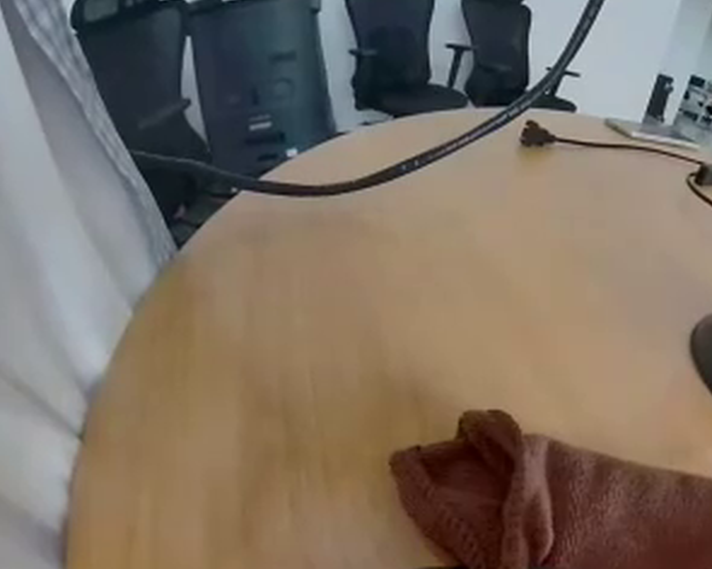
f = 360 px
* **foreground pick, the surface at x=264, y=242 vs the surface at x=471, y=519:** surface at x=471, y=519
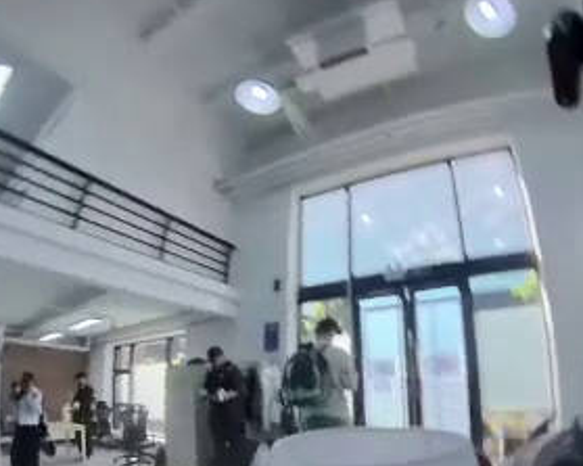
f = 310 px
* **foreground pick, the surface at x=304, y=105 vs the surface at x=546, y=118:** surface at x=546, y=118
